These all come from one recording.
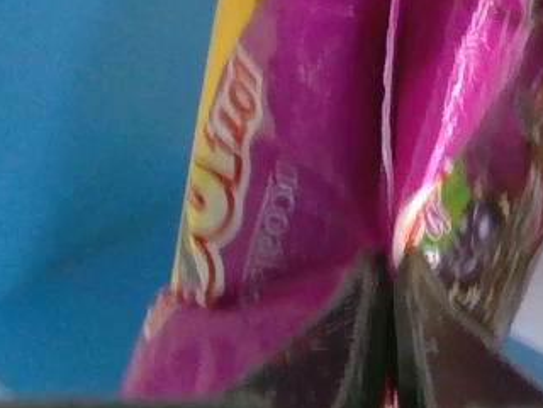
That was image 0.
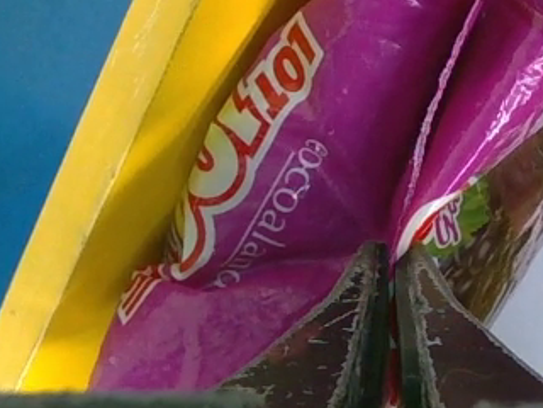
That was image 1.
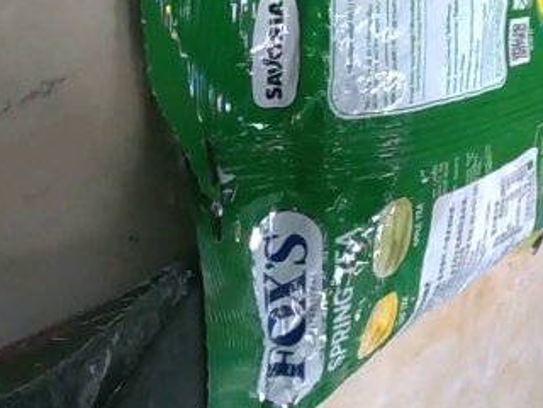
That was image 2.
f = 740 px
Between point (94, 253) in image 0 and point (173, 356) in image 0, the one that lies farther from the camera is point (94, 253) in image 0.
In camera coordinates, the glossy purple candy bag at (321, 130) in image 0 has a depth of 13.6 centimeters.
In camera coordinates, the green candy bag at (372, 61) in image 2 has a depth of 13.0 centimeters.
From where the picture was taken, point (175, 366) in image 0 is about 14.7 centimeters away.
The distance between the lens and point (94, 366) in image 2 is 9.3 centimeters.
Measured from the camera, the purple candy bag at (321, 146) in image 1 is 12.9 centimeters away.
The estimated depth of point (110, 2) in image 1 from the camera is 32.5 centimeters.
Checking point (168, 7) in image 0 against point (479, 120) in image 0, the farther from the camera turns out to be point (168, 7) in image 0.
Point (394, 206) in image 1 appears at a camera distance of 12.8 centimeters.
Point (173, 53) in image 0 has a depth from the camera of 36.0 centimeters.
